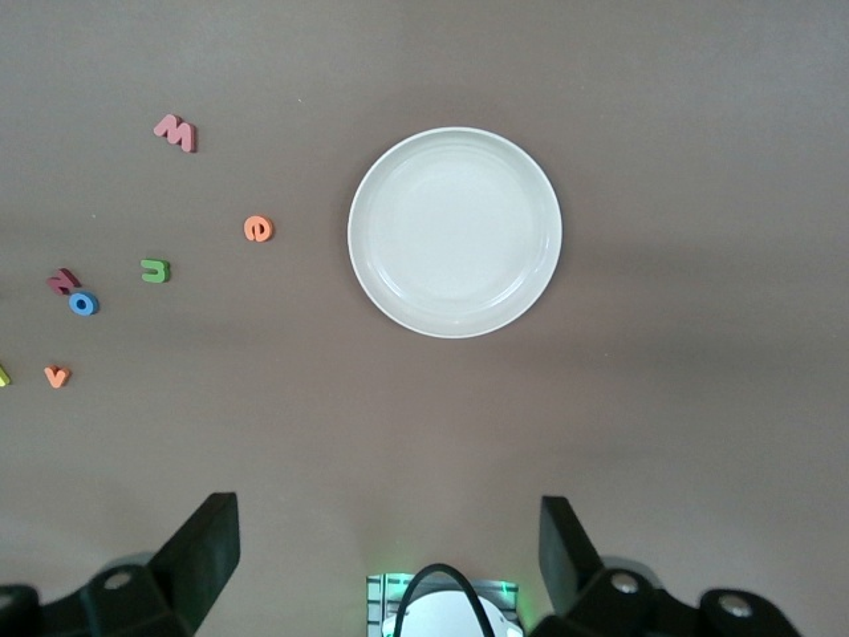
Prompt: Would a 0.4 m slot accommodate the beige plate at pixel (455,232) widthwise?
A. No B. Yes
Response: B

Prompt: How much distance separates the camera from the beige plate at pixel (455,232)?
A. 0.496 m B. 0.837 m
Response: A

